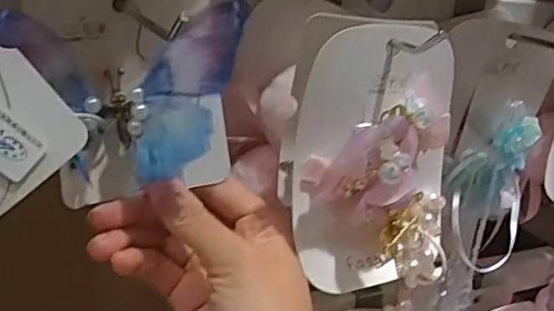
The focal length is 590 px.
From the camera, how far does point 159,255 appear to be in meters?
0.262

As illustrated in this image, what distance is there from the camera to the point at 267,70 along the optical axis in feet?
0.942

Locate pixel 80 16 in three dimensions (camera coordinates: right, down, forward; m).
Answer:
(-0.080, -0.057, 0.240)

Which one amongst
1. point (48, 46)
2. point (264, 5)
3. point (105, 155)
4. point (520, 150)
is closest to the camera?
point (48, 46)

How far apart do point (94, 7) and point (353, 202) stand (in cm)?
13.5

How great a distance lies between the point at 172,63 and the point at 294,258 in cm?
9.5

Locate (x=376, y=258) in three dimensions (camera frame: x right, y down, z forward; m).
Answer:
(0.046, 0.048, 0.274)

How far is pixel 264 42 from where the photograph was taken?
28.6 centimetres

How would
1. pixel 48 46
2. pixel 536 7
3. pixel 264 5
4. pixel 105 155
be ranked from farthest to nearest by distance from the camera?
pixel 536 7
pixel 264 5
pixel 105 155
pixel 48 46

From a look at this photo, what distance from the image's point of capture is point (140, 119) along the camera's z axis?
0.775 feet

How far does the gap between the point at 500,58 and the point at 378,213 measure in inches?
4.89

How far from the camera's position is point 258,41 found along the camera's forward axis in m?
0.286

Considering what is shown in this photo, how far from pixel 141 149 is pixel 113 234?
0.036 meters

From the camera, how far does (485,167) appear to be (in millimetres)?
335

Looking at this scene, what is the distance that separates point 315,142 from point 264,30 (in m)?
0.072

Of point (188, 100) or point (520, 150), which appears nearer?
point (188, 100)

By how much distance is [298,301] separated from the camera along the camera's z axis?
23.7 cm

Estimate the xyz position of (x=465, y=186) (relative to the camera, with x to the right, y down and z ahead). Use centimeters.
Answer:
(10.8, 1.8, 33.8)

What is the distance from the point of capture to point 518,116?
12.96 inches

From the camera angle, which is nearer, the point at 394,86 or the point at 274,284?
the point at 274,284

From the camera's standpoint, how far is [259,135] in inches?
11.31

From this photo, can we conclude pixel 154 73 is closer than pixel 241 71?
Yes

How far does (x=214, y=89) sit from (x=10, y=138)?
2.96 inches
